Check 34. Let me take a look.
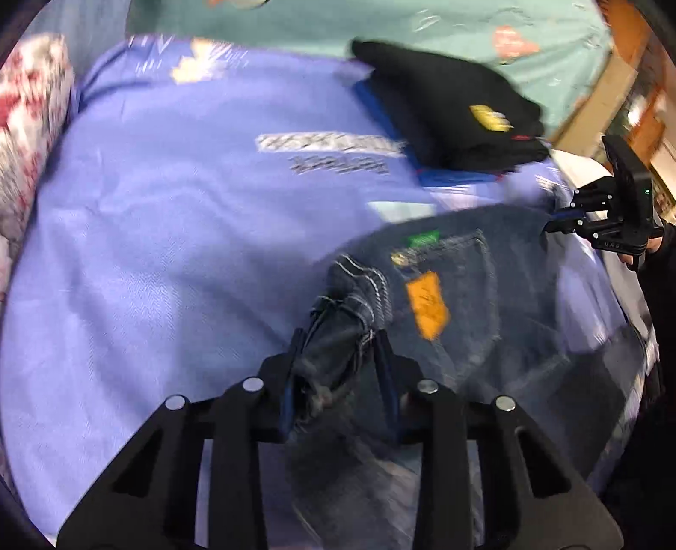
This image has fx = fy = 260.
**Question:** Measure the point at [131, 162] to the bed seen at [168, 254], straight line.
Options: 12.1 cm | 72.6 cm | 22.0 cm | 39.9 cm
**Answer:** 12.1 cm

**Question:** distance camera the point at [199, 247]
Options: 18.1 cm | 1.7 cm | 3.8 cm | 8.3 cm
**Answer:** 18.1 cm

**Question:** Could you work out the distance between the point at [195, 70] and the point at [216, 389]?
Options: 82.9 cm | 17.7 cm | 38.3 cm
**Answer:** 38.3 cm

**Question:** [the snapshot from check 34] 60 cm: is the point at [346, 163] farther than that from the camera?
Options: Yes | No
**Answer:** No

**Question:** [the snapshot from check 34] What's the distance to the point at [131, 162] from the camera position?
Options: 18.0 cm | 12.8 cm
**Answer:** 18.0 cm

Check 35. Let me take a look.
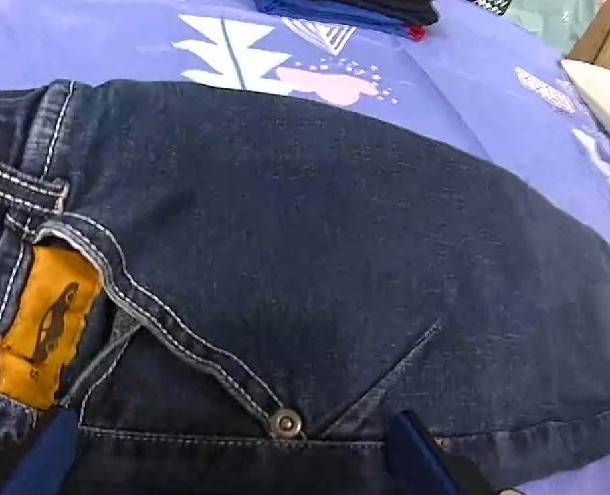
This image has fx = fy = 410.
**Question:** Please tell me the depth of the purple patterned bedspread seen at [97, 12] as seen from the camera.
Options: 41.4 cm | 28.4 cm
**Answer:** 28.4 cm

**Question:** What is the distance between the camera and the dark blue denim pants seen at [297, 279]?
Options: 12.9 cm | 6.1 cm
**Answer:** 12.9 cm

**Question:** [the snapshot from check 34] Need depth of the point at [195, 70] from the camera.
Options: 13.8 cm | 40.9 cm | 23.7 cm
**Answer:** 23.7 cm

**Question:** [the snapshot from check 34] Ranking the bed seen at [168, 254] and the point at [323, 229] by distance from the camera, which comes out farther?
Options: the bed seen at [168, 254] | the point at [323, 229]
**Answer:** the point at [323, 229]

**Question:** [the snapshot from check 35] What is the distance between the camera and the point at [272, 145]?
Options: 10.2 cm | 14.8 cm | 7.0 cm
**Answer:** 14.8 cm

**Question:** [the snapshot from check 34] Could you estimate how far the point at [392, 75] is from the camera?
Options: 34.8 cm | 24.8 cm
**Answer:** 24.8 cm

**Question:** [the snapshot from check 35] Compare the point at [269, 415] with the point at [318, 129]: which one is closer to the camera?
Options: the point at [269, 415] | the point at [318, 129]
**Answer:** the point at [269, 415]

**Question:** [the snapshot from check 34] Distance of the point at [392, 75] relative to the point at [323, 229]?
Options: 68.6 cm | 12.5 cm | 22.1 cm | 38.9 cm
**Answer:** 22.1 cm

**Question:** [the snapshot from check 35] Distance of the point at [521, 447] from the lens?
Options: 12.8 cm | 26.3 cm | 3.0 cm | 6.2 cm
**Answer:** 12.8 cm

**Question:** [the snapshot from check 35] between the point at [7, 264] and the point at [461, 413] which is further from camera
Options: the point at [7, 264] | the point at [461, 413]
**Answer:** the point at [461, 413]

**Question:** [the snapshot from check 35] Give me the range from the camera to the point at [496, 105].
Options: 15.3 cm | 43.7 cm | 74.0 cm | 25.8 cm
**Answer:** 43.7 cm

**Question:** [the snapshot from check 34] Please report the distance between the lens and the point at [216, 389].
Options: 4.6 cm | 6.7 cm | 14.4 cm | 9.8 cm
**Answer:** 14.4 cm

